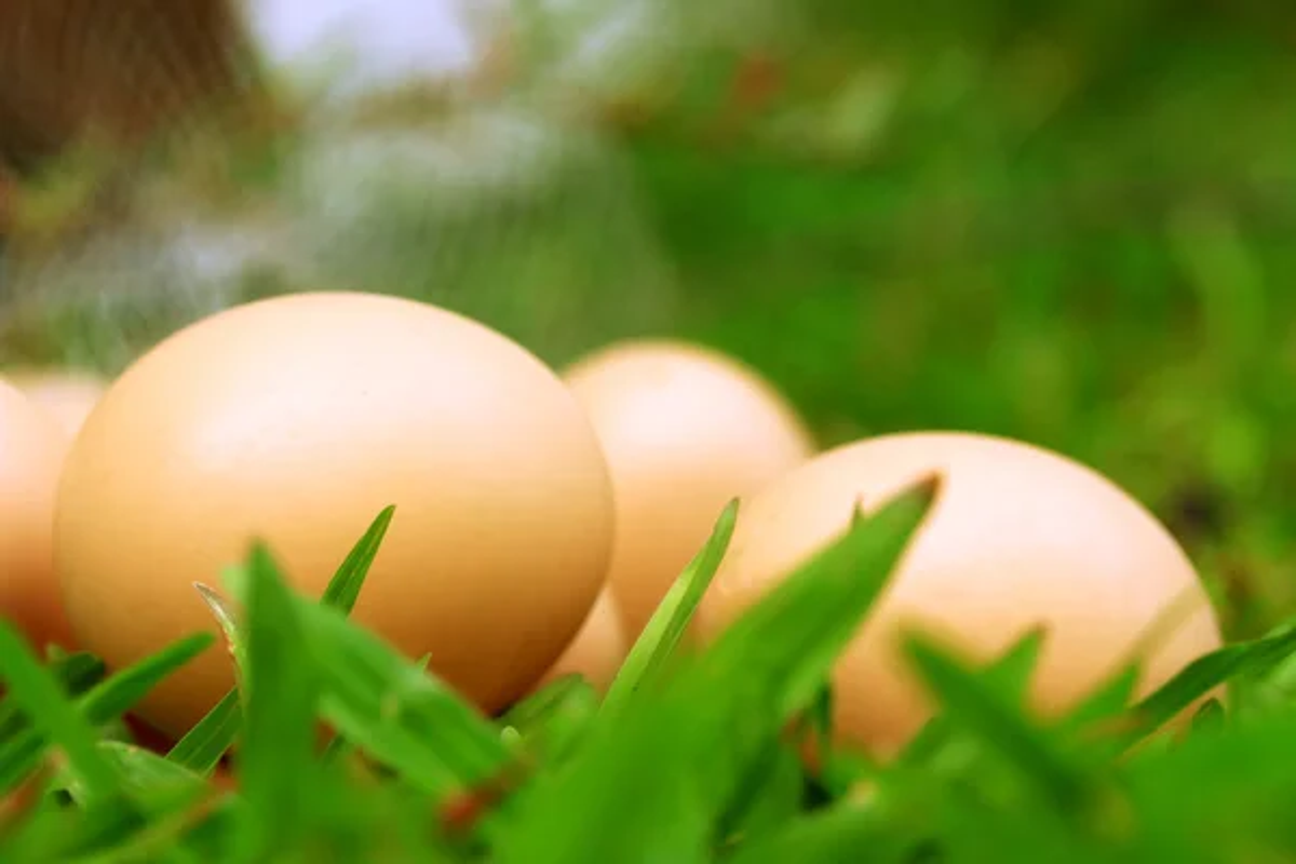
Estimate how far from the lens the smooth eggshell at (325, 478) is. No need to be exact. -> Approximately 9 in.
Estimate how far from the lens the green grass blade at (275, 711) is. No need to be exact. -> Approximately 6 in.
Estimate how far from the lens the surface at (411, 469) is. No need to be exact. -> Approximately 9 in.
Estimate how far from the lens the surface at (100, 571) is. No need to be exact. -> Approximately 9 in.
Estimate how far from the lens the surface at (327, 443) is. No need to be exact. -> Approximately 9 in.
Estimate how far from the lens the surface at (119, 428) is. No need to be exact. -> Approximately 9 in.
